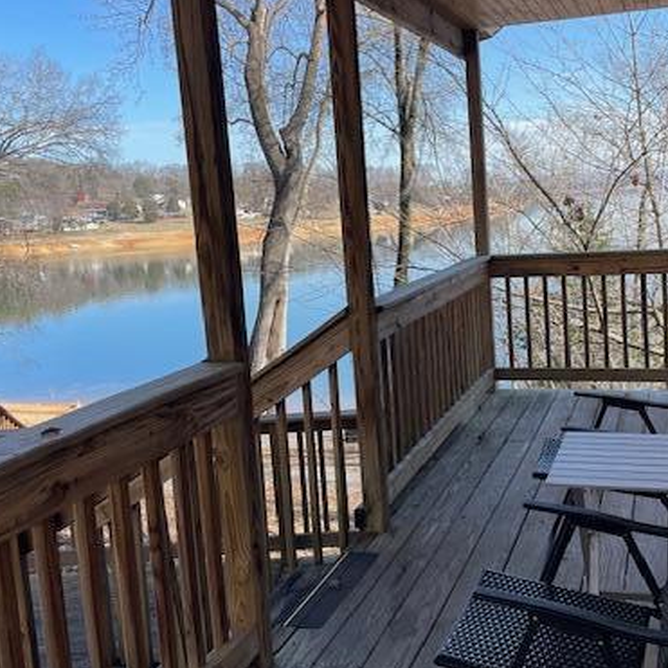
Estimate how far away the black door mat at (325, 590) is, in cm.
318.2
